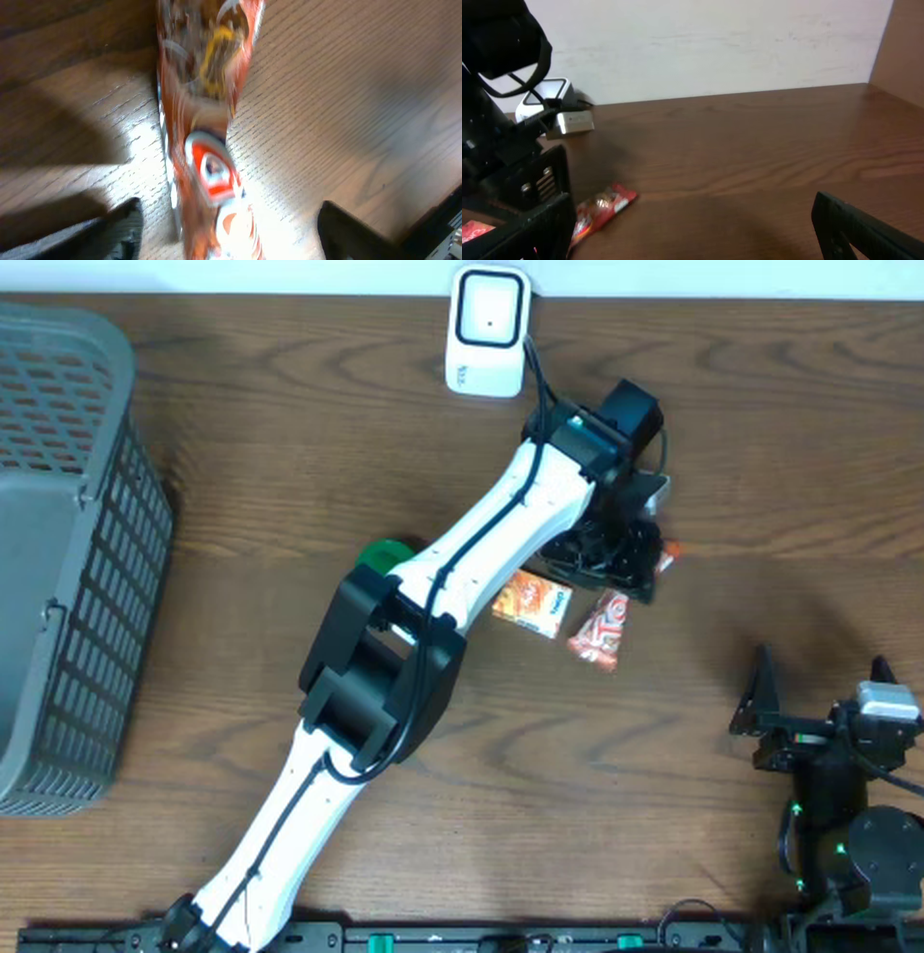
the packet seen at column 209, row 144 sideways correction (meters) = left by 0.007
